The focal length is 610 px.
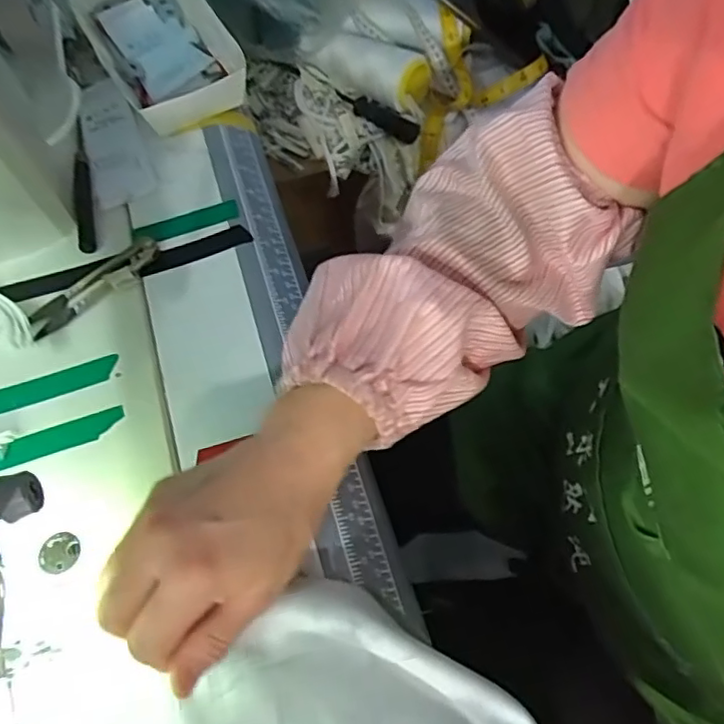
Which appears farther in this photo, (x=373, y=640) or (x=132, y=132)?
(x=132, y=132)

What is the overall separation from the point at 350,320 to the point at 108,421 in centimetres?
16.9

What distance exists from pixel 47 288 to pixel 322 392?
0.758 feet

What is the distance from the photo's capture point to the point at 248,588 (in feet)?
0.890

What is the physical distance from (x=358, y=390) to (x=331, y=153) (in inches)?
18.52

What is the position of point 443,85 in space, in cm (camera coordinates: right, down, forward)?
(9.7, -32.8, 72.1)

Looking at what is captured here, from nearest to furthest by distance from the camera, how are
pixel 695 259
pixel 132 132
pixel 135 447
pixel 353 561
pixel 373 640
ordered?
pixel 695 259
pixel 373 640
pixel 353 561
pixel 135 447
pixel 132 132

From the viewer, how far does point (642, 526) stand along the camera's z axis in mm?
336

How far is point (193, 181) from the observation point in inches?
17.69

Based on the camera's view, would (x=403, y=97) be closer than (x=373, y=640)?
No

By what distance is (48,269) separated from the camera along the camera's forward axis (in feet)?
1.387

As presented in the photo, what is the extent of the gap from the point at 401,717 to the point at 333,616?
0.187 feet

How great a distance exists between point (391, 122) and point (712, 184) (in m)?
0.515

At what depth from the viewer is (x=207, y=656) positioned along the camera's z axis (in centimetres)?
27.3

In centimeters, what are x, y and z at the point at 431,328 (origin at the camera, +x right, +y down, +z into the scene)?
(3.4, -1.7, 30.0)

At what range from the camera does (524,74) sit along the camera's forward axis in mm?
693

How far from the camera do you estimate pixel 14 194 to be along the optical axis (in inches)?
14.56

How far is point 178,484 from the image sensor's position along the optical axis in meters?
0.297

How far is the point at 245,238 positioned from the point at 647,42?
0.268 metres

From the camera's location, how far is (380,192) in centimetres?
71.9

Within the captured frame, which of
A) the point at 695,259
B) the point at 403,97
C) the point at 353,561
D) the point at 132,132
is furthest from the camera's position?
the point at 403,97

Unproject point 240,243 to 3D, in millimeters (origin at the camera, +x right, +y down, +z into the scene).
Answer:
(-85, -82, 422)

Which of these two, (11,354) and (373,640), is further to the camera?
(11,354)
